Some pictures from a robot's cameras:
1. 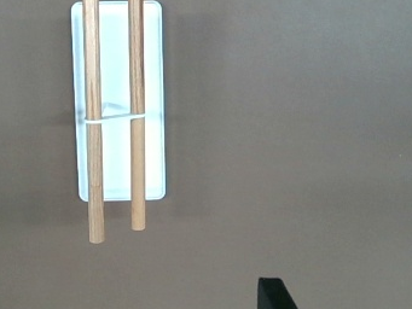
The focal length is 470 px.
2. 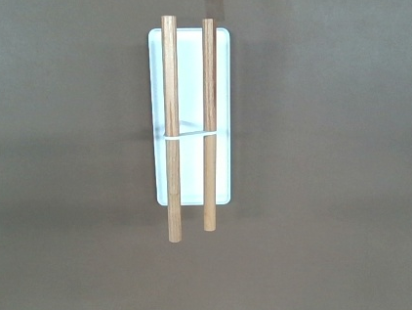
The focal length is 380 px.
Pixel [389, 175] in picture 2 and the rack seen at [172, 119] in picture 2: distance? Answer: 349 mm
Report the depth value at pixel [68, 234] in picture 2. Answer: 557 mm
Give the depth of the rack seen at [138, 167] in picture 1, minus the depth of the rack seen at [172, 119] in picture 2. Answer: 73 mm
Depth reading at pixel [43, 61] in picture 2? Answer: 509 mm
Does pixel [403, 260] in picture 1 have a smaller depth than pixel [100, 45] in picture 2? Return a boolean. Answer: false
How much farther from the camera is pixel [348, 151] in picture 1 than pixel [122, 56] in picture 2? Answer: 100 mm
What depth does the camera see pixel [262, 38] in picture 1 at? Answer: 564 mm
